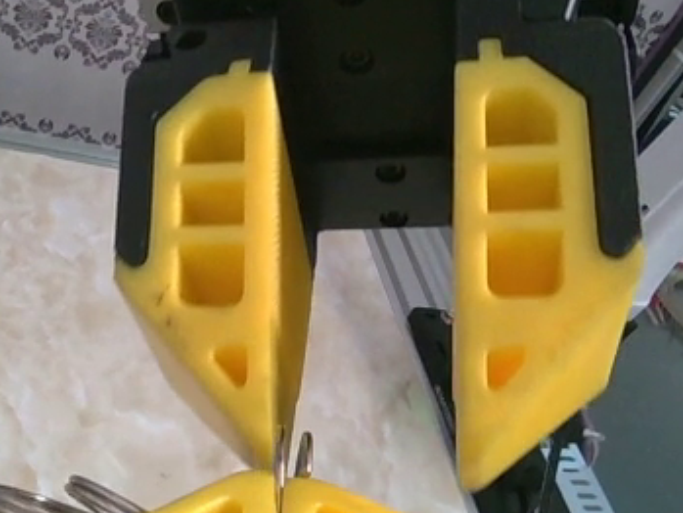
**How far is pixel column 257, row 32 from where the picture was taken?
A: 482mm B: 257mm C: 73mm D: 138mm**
D

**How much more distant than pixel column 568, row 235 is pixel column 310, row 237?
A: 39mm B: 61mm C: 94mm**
B

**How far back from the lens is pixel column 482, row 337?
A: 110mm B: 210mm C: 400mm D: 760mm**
A

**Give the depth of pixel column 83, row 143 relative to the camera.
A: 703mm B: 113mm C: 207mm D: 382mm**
A

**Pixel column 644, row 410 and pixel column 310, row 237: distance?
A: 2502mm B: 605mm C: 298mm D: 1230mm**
B

